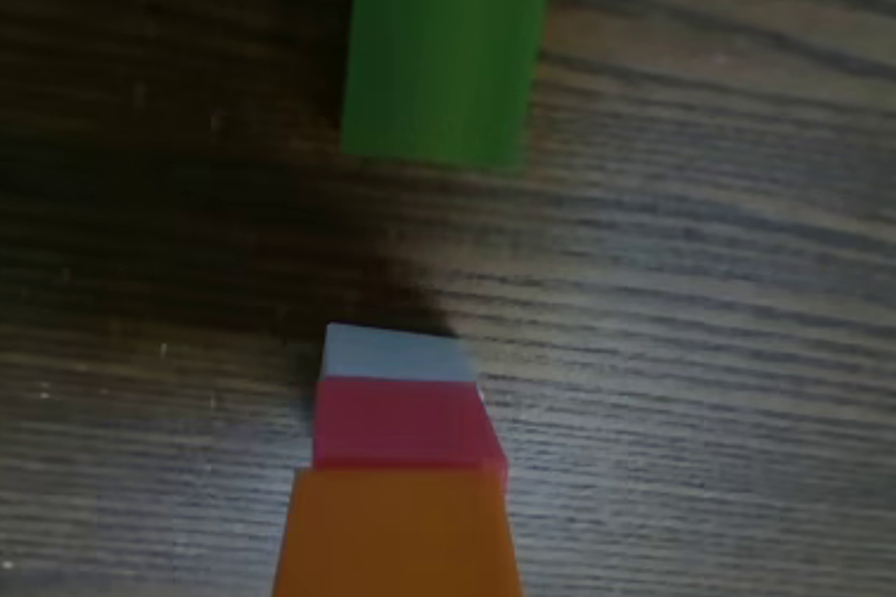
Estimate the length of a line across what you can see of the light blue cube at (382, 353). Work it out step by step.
Real size ~ 2.6 cm
Opposite edges: (326, 351), (466, 356)
Apparent size = sqrt((466 - 326)**2 + (356 - 351)**2) = 140 px
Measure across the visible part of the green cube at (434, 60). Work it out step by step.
Real size ~ 2.6 cm
Opposite edges: (350, 53), (534, 70)
Apparent size = sqrt((534 - 350)**2 + (70 - 53)**2) = 185 px
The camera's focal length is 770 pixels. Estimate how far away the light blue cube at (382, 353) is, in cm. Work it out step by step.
Depth = focal length * real size / apparent size = 770 * 2.6 / 140 = 14.3 cm
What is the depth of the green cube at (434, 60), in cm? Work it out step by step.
Depth = focal length * real size / apparent size = 770 * 2.6 / 185 = 10.8 cm
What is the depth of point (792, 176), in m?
0.142
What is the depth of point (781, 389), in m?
0.160
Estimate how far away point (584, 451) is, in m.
0.162
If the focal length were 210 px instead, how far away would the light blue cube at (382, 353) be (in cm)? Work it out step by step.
Depth = focal length * real size / apparent size = 210 * 2.6 / 140 = 3.9 cm
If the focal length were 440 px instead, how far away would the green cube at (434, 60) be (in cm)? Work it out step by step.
Depth = focal length * real size / apparent size = 440 * 2.6 / 185 = 6.2 cm
